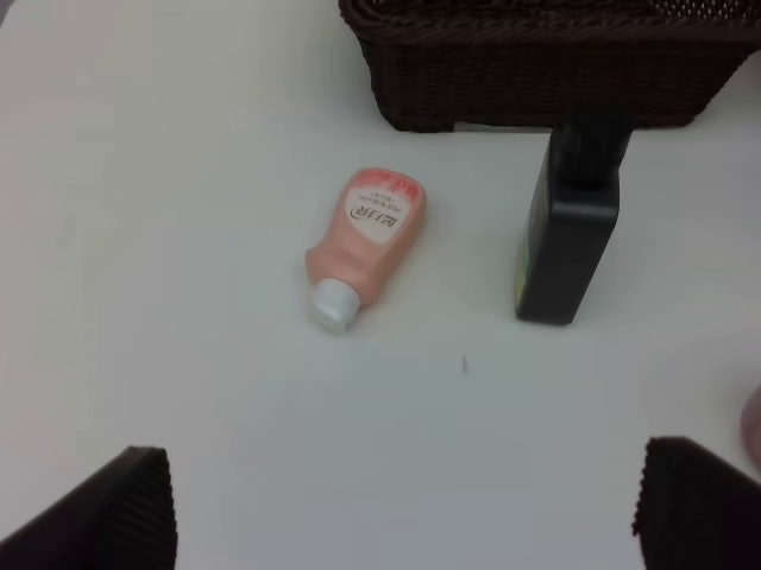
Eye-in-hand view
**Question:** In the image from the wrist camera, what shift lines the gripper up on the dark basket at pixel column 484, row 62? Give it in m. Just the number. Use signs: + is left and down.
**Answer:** (-0.062, -0.028)

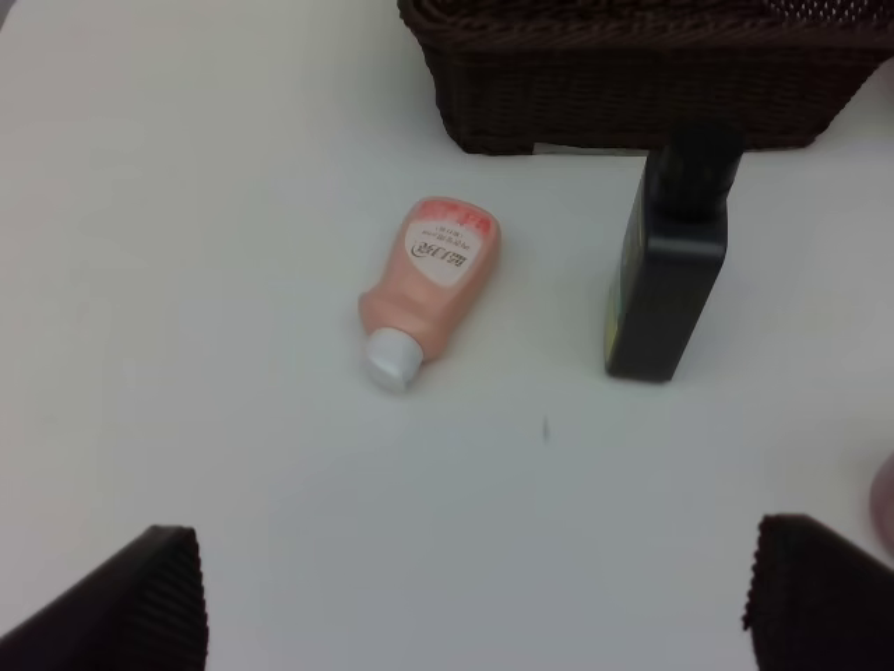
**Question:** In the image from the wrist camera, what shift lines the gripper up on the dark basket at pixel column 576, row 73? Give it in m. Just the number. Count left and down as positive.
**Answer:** (-0.066, -0.028)

